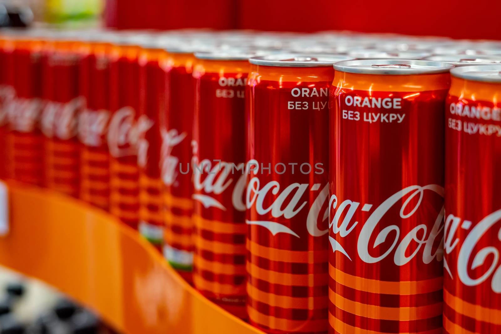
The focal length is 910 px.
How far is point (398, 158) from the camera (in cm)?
40.0
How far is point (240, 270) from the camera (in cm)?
51.3
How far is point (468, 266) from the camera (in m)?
0.387
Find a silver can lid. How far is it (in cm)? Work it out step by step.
Pixel: (392, 67)
Edge pixels: (333, 65), (452, 67)
Size in pixels = √((452 − 333)² + (67 − 65)²) = 119 px
Actual size ≈ 5.5 cm
Depth = focal length × actual size / size in pixels = 910 × 5.5 / 119 = 42.1 cm
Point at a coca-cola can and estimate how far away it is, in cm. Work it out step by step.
Pixel: (221, 179)
Edge pixels: (221, 51), (223, 307)
Size in pixels = √((223 − 221)² + (307 − 51)²) = 256 px
Actual size ≈ 14.2 cm
Depth = focal length × actual size / size in pixels = 910 × 14.2 / 256 = 50.5 cm
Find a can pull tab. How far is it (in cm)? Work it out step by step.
Pixel: (393, 66)
Edge pixels: (372, 66), (410, 66)
Size in pixels = 410 − 372 = 38 px
Actual size ≈ 1.8 cm
Depth = focal length × actual size / size in pixels = 910 × 1.8 / 38 = 43.1 cm
